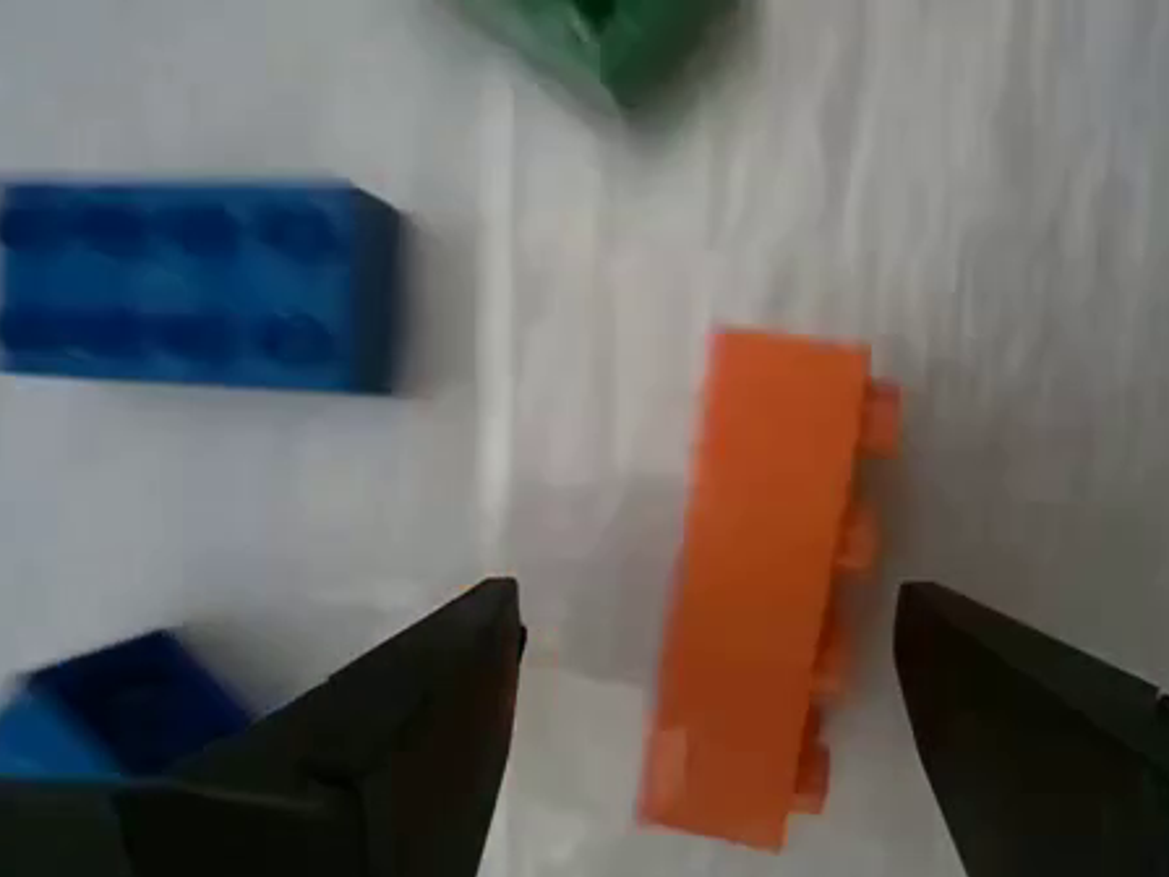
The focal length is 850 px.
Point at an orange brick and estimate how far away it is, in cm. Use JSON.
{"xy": [771, 601], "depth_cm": 10.1}
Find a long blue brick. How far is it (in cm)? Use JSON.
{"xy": [183, 283], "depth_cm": 13.2}
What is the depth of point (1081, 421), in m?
0.128
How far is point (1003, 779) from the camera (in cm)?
7.9
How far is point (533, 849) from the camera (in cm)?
14.9
